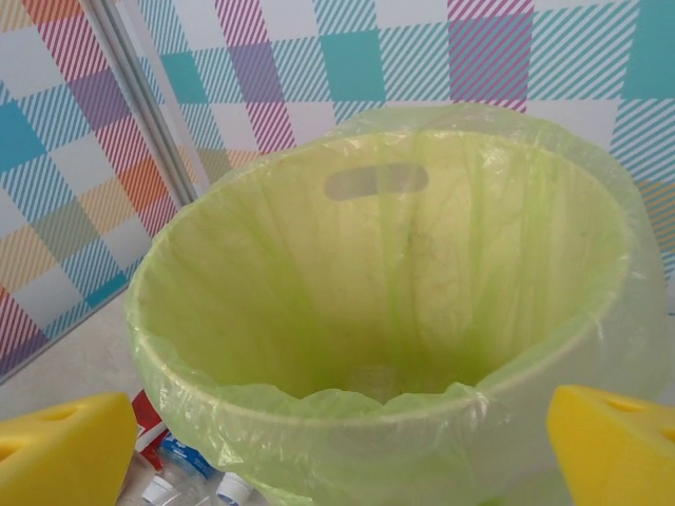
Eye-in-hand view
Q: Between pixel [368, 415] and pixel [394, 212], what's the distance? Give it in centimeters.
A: Roughly 26 cm in a straight line.
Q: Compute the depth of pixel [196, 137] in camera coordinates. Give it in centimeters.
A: 81 cm.
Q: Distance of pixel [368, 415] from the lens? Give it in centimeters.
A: It's 13 cm away.
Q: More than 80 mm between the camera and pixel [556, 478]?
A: yes
